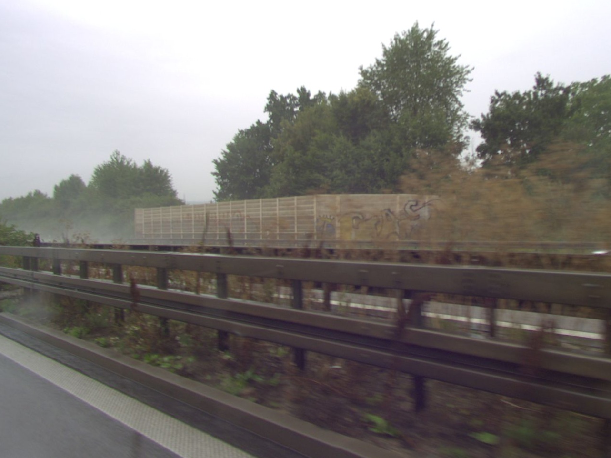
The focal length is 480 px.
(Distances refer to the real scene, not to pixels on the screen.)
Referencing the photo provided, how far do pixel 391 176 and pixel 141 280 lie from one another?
25.0m

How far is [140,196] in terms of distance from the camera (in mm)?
75029

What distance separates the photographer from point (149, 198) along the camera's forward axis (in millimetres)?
73850

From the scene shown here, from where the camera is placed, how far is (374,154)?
3476cm

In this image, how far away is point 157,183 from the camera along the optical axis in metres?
77.8

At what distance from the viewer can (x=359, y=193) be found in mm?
34415

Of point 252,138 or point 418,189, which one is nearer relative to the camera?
point 418,189

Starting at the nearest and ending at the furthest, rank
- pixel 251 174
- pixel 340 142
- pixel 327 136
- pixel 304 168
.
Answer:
pixel 340 142, pixel 304 168, pixel 327 136, pixel 251 174

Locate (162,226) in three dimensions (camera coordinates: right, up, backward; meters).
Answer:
(-14.05, 0.21, -48.72)

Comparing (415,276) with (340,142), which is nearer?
(415,276)

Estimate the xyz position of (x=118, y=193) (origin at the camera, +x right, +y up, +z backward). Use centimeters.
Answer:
(-2948, 550, -7868)

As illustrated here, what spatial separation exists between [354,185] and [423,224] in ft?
19.0

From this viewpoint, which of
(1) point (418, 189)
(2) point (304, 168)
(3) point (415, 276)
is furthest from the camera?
(2) point (304, 168)

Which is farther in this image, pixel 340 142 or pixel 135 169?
pixel 135 169

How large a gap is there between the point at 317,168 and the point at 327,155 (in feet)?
4.39

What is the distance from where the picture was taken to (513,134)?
97.1 ft

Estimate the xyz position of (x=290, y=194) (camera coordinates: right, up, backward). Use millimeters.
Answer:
(-1142, 2629, -37748)

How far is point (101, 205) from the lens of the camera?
78.6 m

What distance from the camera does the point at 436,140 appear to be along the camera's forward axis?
33.1 m

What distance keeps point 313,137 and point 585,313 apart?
40.8 meters

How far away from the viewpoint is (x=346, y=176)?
3524 centimetres

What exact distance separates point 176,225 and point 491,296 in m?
45.6

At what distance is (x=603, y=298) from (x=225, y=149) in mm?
65025
